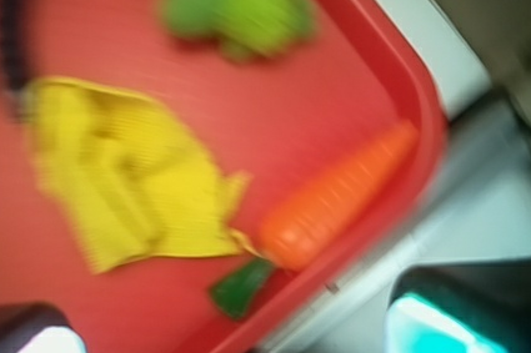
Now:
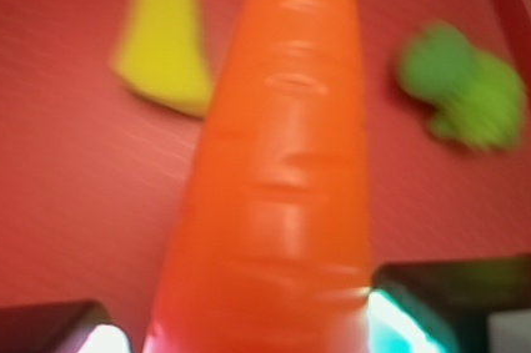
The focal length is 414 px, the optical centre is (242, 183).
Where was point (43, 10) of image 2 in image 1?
out of view
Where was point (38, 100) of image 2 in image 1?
out of view
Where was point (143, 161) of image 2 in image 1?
out of view
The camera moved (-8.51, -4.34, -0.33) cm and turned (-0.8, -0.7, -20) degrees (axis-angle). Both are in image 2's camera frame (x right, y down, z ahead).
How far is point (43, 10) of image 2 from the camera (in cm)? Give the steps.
In image 1: out of view, so can't triangulate
Depth ≈ 19.1 cm
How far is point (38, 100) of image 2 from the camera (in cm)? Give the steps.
In image 1: out of view, so can't triangulate
Depth ≈ 19.1 cm
